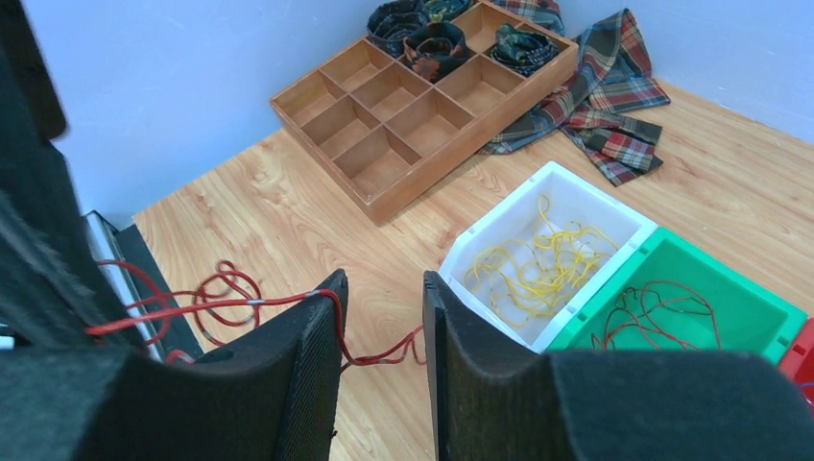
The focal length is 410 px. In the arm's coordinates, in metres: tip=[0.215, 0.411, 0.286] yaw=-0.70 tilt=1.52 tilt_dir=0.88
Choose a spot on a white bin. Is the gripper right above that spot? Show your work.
White bin: at (584, 206)
Going straight down, the gripper lands at: (427, 435)
Gap right in the picture ≈ 0.170 m
Gap up in the picture ≈ 0.198 m
Picture right, in the arm's axes = (cos(yaw), sin(yaw)) = (cos(-0.70), sin(-0.70)) = (0.765, -0.644)
Picture up, in the arm's axes = (-sin(yaw), cos(yaw)) = (0.644, 0.765)
Move = gap right × picture right + gap up × picture up = 0.170 × (0.765, -0.644) + 0.198 × (0.644, 0.765) = (0.258, 0.042) m
Goal = tip + move = (0.215, 0.411) + (0.258, 0.042) = (0.473, 0.453) m
Length of the move = √(0.258² + 0.042²) = 0.261 m
Lined up (within 0.02 m)? 0.261 ≥ 0.02, so no
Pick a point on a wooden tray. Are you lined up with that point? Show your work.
Wooden tray: at (388, 129)
Going straight down, the gripper lands at: (427, 435)
Gap right in the picture ≈ -0.034 m
Gap up in the picture ≈ 0.340 m
Picture right, in the arm's axes = (cos(yaw), sin(yaw)) = (cos(-0.70), sin(-0.70)) = (0.765, -0.644)
Picture up, in the arm's axes = (-sin(yaw), cos(yaw)) = (0.644, 0.765)
Move = gap right × picture right + gap up × picture up = -0.034 × (0.765, -0.644) + 0.340 × (0.644, 0.765) = (0.193, 0.282) m
Goal = tip + move = (0.215, 0.411) + (0.193, 0.282) = (0.408, 0.693) m
Length of the move = √(0.193² + 0.282²) = 0.342 m
Lined up (within 0.02 m)? 0.342 ≥ 0.02, so no
